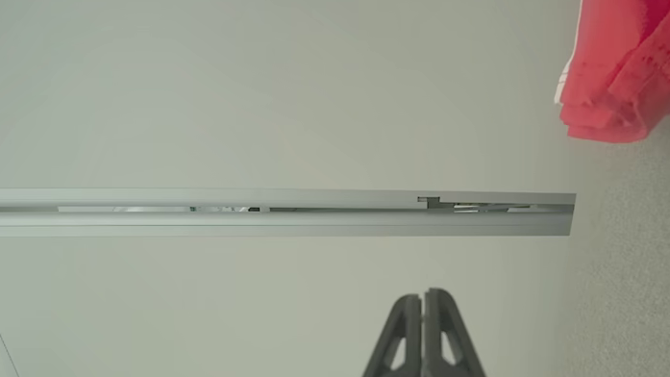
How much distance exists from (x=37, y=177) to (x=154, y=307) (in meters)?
0.252

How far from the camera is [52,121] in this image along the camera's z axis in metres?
0.761

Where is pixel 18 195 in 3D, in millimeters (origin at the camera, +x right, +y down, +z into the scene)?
(-468, 16, 798)

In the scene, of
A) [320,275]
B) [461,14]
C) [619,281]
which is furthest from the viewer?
[320,275]

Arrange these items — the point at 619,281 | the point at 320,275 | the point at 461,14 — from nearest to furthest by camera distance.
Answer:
the point at 619,281
the point at 461,14
the point at 320,275

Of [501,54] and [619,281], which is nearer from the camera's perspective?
[619,281]

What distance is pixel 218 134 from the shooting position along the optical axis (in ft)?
2.408

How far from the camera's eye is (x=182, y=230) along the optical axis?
0.775 meters

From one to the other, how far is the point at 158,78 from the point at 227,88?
9.3cm

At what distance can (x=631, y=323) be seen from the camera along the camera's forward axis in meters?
0.255

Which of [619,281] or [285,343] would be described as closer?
[619,281]

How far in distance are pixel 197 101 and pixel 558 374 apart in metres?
0.588

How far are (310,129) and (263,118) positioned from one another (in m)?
0.065

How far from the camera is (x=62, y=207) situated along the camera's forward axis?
78.9cm

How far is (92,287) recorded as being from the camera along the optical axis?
32.34 inches

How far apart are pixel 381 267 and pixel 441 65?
1.030 feet

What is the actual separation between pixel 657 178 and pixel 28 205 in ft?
2.767

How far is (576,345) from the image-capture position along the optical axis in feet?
1.148

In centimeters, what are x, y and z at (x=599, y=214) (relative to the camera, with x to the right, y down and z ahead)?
(19.7, 1.7, 33.1)

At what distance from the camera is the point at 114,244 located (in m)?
0.798

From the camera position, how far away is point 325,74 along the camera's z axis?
2.271ft

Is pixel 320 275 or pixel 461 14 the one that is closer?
pixel 461 14

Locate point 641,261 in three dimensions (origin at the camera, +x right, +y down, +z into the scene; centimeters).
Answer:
(18.1, 4.1, 25.3)
